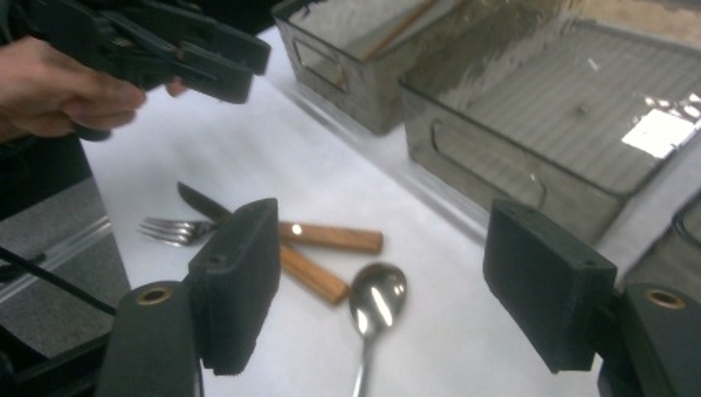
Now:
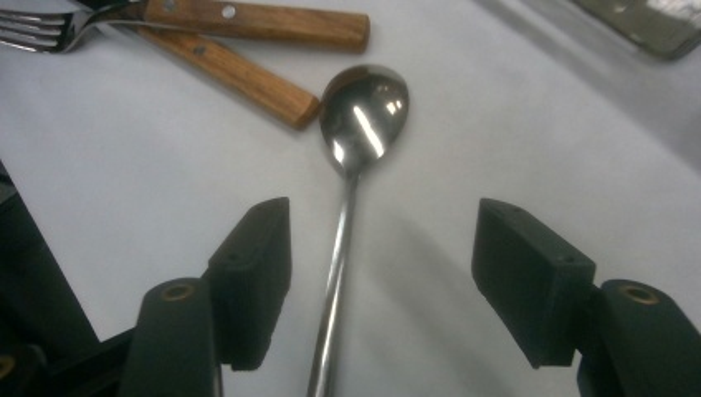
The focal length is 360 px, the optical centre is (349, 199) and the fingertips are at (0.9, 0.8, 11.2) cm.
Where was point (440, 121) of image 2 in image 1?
[428, 301]
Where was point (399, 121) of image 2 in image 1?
[401, 300]
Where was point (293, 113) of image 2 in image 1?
[332, 294]
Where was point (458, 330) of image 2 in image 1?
out of view
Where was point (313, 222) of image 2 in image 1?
[341, 371]
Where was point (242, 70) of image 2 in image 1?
[301, 264]
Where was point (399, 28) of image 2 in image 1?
[400, 240]
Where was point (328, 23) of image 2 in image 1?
[356, 238]
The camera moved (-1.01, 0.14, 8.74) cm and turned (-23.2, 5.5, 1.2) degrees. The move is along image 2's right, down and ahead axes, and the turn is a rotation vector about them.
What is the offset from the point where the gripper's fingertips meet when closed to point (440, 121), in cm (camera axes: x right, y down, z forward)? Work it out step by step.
Match in image 1: (428, 301)
Lens distortion: small
With the camera's turn undone = (428, 301) rotated by (23.2, -5.5, -1.2) degrees = (391, 151)
Disparity in x = 391 − 440 = -49 px
Pixels from centre = 391 − 349 = 42 px
Depth = (focal length × move right − pixels from centre × move ahead) ÷ disparity = (360 × (-1.01) − 42 × 8.74) ÷ (-49) = (-363.6 − 367.08) ÷ (-49) = -730.68 ÷ (-49) = 14.9 cm
Right of the camera = (x − centre x) × depth ÷ focal length = (440 − 349) × 14.9 ÷ 360 = 3.8 cm
Down from the camera = (y − centre y) × depth ÷ focal length = (121 − 199) × 14.9 ÷ 360 = -3.2 cm
From the fingertips = (right, down, depth) − fingertips = (3.8, -3.2, 14.9) − (0.9, 0.8, 11.2) = (2.9, -4.0, 3.7) cm
Between the fingers? no
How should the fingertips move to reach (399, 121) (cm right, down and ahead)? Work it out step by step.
Match in image 1: (401, 300)
Lens distortion: small
With the camera's turn undone = (401, 300) rotated by (23.2, -5.5, -1.2) degrees = (365, 150)
Disparity in x = 365 − 399 = -34 px
Pixels from centre = 365 − 349 = 16 px
Depth = (focal length × move right − pixels from centre × move ahead) ÷ disparity = (360 × (-1.01) − 16 × 8.74) ÷ (-34) = (-363.6 − 139.84) ÷ (-34) = -503.44 ÷ (-34) = 14.8 cm
Right of the camera = (x − centre x) × depth ÷ focal length = (399 − 349) × 14.8 ÷ 360 = 2.1 cm
Down from the camera = (y − centre y) × depth ÷ focal length = (121 − 199) × 14.8 ÷ 360 = -3.2 cm
From the fingertips = (right, down, depth) − fingertips = (2.1, -3.2, 14.8) − (0.9, 0.8, 11.2) = (1.2, -4.0, 3.6) cm
Between the fingers? no
